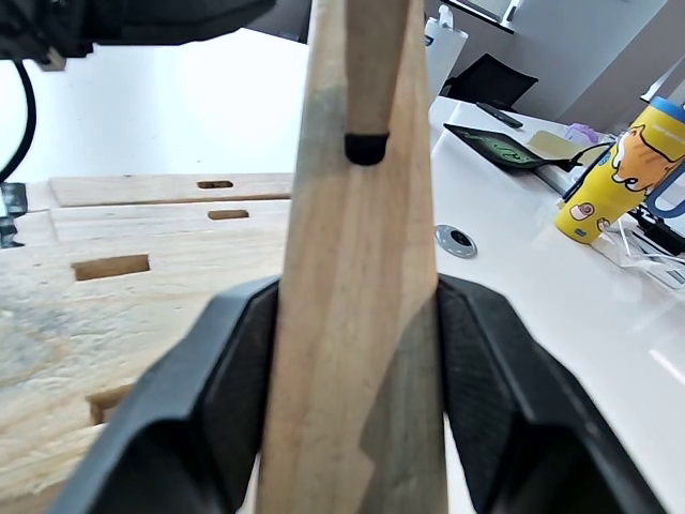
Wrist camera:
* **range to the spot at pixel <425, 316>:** 3.4 inches.
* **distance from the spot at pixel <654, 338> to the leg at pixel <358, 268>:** 18.5 inches.
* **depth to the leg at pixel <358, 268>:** 3.5 inches.
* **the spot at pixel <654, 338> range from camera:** 15.0 inches.
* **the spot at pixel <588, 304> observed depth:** 15.2 inches.
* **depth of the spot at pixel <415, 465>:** 2.9 inches.
